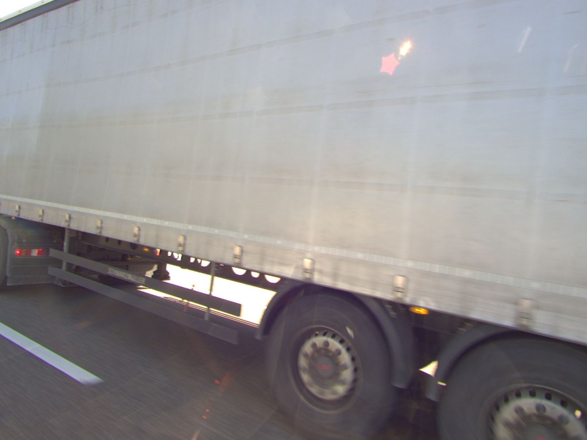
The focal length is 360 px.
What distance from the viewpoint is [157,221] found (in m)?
3.46

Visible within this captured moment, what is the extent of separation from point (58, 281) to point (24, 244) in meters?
0.89

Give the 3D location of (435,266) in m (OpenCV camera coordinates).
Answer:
(0.81, 0.26, 2.05)

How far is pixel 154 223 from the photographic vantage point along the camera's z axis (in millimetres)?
3491

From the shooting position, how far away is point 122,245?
3.96 metres

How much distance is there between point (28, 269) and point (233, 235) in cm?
393

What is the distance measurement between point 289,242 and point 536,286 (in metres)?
1.51

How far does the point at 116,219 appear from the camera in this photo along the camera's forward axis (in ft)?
12.5

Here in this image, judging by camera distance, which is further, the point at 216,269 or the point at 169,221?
the point at 216,269

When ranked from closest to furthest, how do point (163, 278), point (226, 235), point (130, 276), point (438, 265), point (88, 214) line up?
1. point (438, 265)
2. point (226, 235)
3. point (88, 214)
4. point (130, 276)
5. point (163, 278)

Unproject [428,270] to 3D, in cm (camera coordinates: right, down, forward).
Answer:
(77, 28, 205)

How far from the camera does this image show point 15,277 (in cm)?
501

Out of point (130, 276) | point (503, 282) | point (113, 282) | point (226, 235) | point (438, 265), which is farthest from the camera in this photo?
point (130, 276)

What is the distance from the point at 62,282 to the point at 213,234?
9.17ft

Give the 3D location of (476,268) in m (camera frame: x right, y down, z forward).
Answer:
(0.98, 0.25, 1.92)

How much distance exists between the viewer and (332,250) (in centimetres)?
240

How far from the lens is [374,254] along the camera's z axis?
222 centimetres

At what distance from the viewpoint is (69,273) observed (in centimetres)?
470

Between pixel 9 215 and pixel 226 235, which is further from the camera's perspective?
pixel 9 215

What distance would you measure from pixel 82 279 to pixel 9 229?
2.06 metres

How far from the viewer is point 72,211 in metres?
4.29

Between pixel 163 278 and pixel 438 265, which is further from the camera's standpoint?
pixel 163 278

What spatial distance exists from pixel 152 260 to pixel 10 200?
261 centimetres
